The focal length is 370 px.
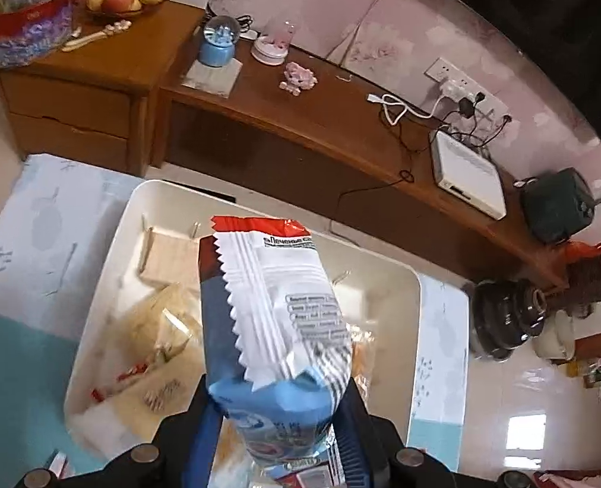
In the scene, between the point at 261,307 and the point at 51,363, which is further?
the point at 51,363

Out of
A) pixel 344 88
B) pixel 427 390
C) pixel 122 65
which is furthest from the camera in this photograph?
pixel 344 88

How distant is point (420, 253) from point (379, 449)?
140.8 centimetres

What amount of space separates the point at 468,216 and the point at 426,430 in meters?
0.88

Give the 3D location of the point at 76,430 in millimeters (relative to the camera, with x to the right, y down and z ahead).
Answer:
(-163, 131, 203)

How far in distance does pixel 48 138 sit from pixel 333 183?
0.87 m

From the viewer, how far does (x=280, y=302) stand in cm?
9.3

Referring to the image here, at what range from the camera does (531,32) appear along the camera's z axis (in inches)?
31.08

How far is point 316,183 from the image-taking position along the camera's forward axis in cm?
112.4

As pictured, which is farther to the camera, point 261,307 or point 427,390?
point 427,390

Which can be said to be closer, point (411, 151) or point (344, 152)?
point (344, 152)

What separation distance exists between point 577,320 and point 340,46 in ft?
6.00

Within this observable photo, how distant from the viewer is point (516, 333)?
1258 millimetres

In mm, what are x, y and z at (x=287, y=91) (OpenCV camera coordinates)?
(-30, -442, 995)

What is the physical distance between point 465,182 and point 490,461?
1211 mm

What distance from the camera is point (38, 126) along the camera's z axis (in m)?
0.81

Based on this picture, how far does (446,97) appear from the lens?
1143 mm

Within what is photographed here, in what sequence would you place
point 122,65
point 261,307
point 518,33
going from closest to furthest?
point 261,307 < point 122,65 < point 518,33

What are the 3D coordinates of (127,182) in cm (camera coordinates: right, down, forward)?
(-20.1, -7.8, 39.5)

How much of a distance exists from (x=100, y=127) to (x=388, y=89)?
3.084 ft

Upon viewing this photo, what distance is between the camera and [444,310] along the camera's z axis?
514 mm

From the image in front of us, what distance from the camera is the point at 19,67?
587mm

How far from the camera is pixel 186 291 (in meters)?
0.35
